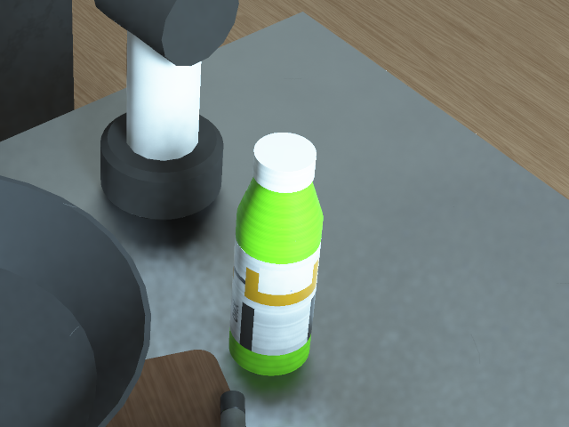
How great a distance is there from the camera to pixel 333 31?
96.54 inches

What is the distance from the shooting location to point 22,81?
1.420 meters

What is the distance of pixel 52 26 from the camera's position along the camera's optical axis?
140.8 cm

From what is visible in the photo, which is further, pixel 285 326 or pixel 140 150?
pixel 140 150

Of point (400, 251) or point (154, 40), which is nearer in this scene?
point (154, 40)

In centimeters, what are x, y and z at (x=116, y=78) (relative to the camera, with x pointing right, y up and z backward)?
(-22.9, 18.4, -233.3)

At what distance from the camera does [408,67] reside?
2397 mm

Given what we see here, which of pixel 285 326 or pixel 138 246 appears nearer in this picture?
pixel 285 326

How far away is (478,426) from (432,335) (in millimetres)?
67

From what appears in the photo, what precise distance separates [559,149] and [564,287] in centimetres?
134.9

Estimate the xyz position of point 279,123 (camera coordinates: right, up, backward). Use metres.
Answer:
(-0.003, 0.055, -1.048)

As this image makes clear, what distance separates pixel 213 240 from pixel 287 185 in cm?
16.0

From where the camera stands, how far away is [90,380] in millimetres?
867

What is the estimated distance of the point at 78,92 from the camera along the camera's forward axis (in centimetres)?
230.4

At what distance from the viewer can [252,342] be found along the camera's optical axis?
0.873 m

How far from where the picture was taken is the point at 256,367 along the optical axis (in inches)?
34.78

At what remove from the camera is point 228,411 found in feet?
2.777

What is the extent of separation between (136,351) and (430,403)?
0.156 metres

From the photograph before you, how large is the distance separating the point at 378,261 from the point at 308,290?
0.110 meters

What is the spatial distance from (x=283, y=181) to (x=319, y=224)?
3.8 centimetres

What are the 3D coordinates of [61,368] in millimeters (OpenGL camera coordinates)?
(-114, -79, -872)
